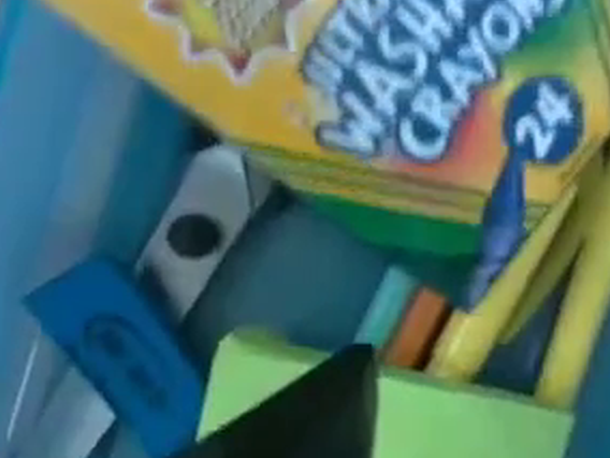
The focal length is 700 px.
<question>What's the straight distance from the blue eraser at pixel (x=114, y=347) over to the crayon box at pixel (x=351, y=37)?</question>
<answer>8.3 cm</answer>
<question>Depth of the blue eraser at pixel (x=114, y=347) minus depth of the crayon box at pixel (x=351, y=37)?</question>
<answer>4.5 cm</answer>
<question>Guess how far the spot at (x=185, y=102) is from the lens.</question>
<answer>11.0 cm</answer>
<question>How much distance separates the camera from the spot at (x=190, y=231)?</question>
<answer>16.0 cm</answer>
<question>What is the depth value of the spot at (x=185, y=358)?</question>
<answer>15.3 cm</answer>
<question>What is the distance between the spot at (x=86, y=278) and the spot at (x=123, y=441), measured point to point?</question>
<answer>3.6 cm</answer>
